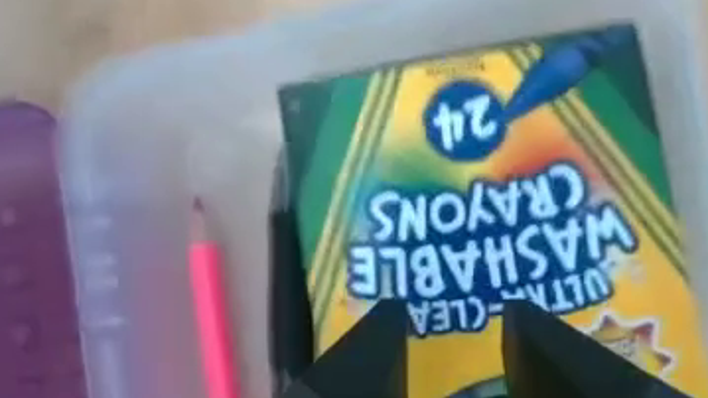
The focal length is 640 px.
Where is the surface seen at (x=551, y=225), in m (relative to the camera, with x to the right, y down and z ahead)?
(0.036, 0.005, 0.112)

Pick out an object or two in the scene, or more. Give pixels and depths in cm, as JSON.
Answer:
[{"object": "crayon box", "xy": [503, 223], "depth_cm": 11.4}, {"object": "thin pink stick", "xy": [208, 331], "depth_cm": 16.2}]

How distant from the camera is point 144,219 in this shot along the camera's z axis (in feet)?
0.518

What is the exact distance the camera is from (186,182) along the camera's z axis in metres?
0.175

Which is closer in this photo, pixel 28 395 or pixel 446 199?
pixel 446 199

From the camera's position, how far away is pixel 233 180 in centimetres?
17.4

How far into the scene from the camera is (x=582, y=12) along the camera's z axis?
14.8 cm

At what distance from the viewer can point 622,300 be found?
110 mm

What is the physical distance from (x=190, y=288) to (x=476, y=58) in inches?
3.74

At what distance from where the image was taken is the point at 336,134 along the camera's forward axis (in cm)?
12.2

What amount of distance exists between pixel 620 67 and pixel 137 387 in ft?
0.397

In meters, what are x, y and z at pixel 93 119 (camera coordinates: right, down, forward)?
(-0.057, -0.018, 0.146)

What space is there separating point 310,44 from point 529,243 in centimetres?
8.6

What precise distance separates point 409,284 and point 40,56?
0.144 meters

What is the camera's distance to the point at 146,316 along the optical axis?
152mm

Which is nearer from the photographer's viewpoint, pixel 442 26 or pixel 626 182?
pixel 626 182

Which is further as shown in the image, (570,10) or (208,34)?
(208,34)

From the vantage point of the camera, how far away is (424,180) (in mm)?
117
